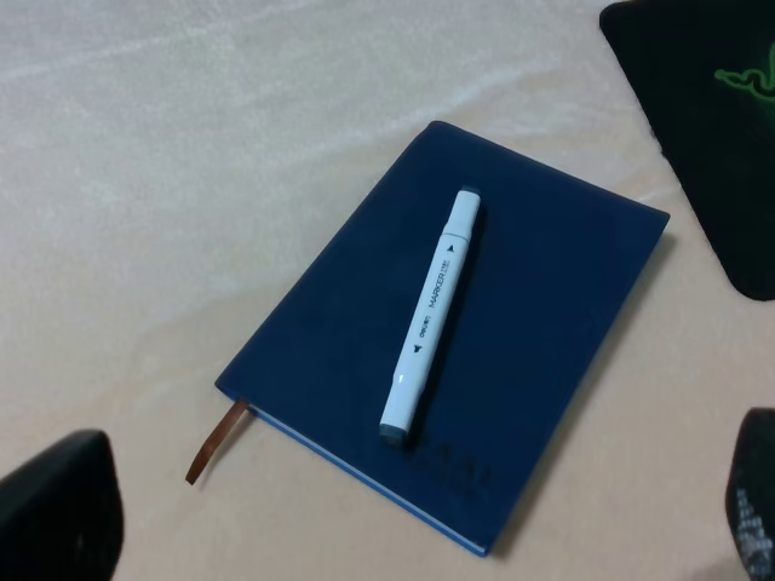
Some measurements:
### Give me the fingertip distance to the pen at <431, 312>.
9.4 in.

